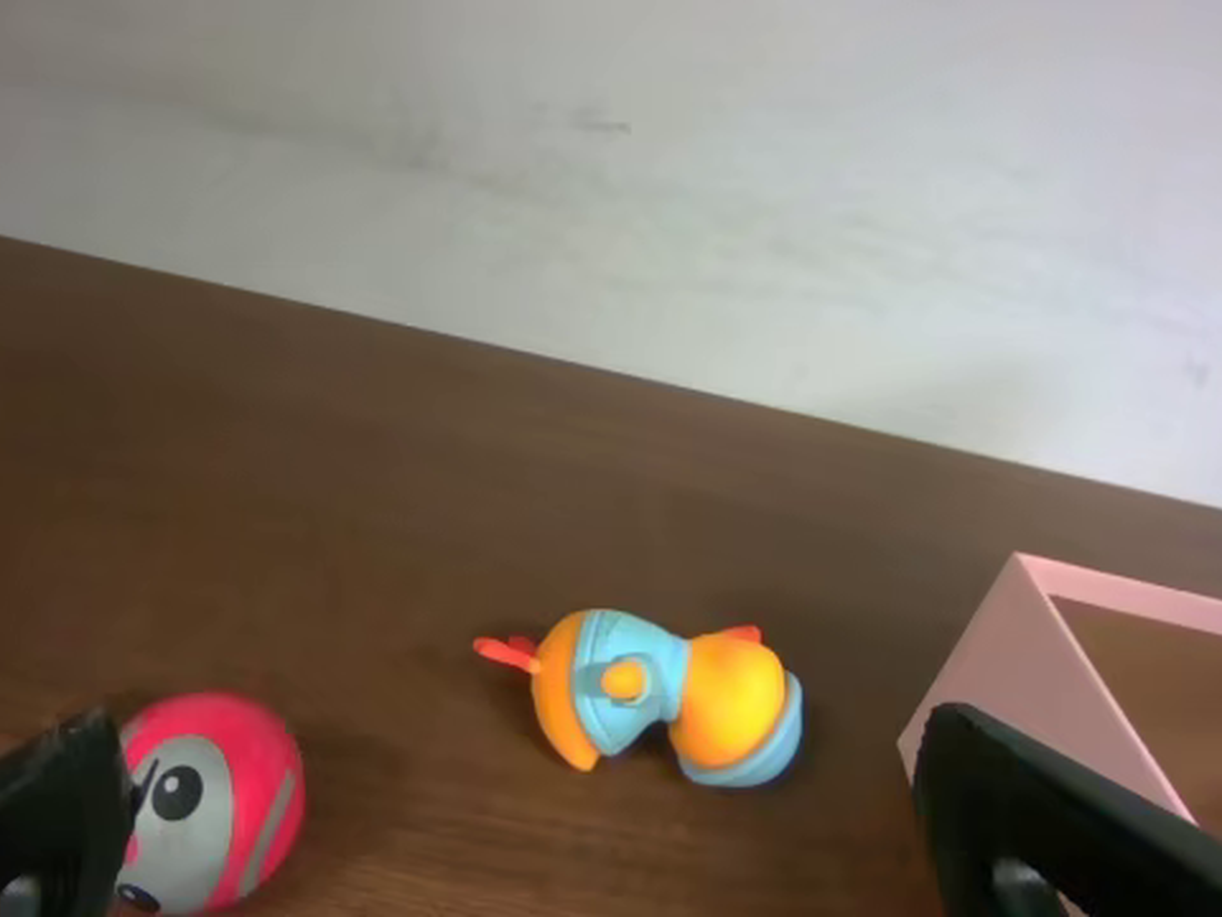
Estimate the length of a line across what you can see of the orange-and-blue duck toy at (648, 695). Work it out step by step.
Actual size ≈ 9.6 cm
Edges: (534, 683), (799, 713)
Apparent size = √((799 − 534)² + (713 − 683)²) = 267 px
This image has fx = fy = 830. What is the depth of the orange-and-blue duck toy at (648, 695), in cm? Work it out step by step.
Distance from the camera = focal length × actual size / apparent size = 830 × 9.6 / 267 = 29.8 cm
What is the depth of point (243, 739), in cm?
22.5
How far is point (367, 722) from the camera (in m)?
0.31
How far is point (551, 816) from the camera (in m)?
0.28
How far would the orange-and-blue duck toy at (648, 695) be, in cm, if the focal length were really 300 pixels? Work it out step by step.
Distance from the camera = focal length × actual size / apparent size = 300 × 9.6 / 267 = 10.8 cm
